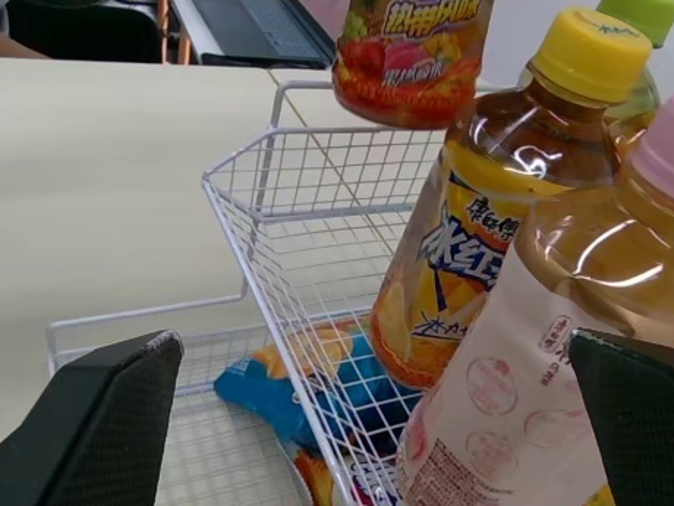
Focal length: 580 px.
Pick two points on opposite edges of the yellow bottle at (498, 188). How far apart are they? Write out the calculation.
Actual span ≈ 16.0 cm
Endpoints: (371, 333), (636, 32)
Span in pixels = √((636 - 371)² + (333 - 32)²) = 401 px
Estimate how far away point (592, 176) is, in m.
0.192
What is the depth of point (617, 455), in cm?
8.9
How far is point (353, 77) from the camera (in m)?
0.247
